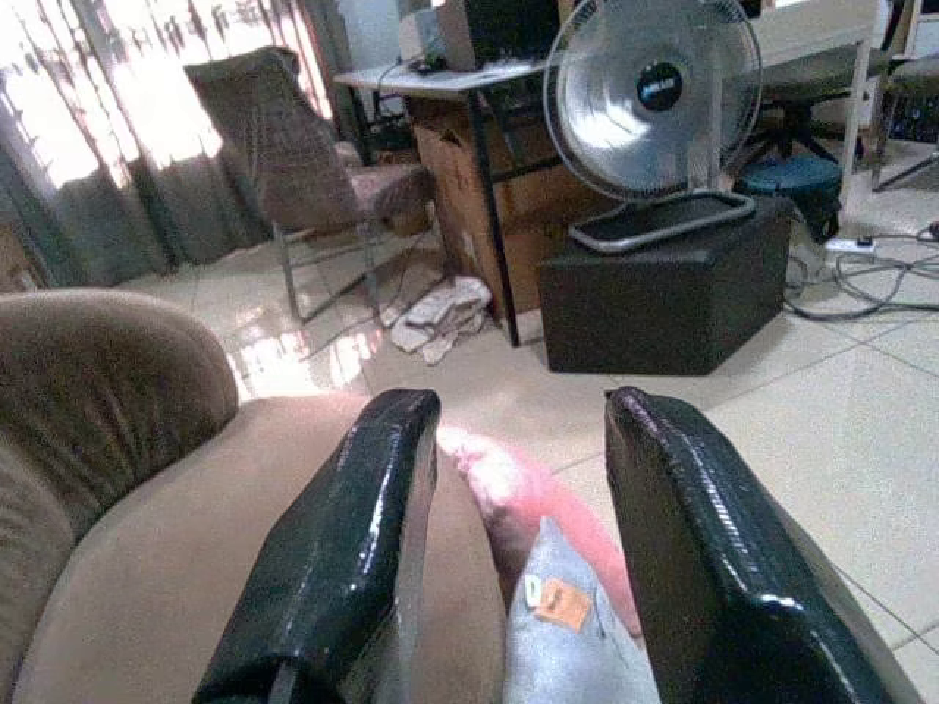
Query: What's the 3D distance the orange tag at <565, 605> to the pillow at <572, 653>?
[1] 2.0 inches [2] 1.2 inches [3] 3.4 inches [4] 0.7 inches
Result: 1
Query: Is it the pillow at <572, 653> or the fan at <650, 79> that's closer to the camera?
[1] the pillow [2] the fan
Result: 1
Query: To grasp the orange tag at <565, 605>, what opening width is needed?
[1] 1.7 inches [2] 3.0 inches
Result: 1
